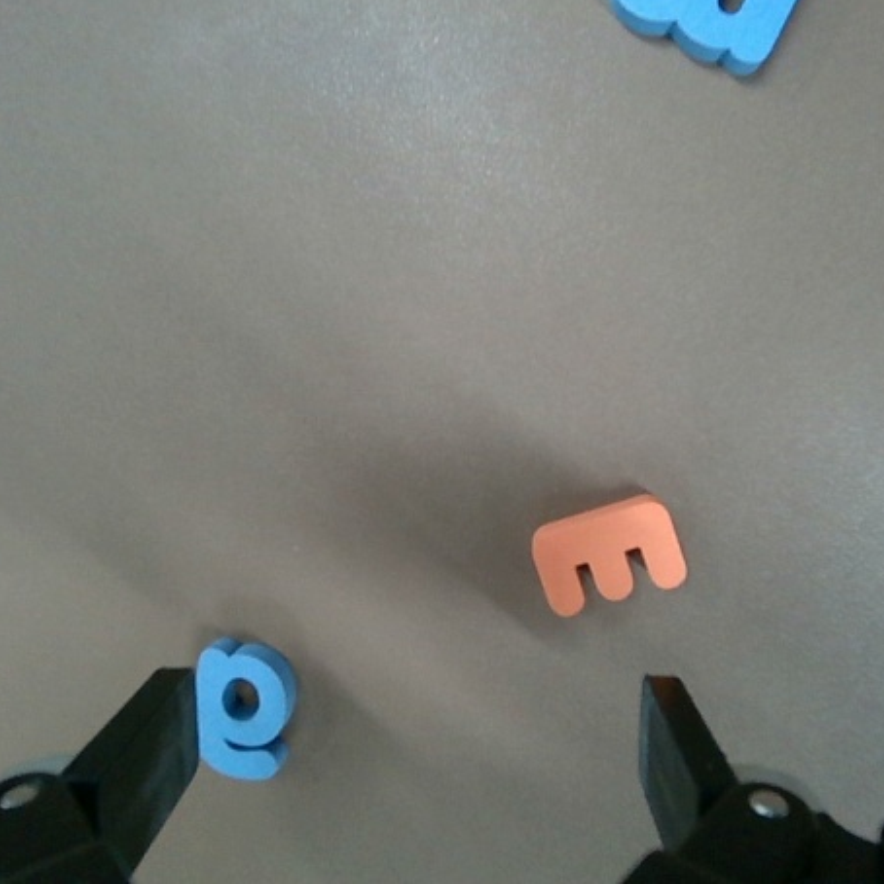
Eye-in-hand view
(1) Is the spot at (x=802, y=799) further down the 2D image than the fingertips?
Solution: Yes
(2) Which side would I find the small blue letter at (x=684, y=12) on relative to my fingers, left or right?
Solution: Right
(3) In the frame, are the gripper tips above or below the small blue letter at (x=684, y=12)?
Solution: Below
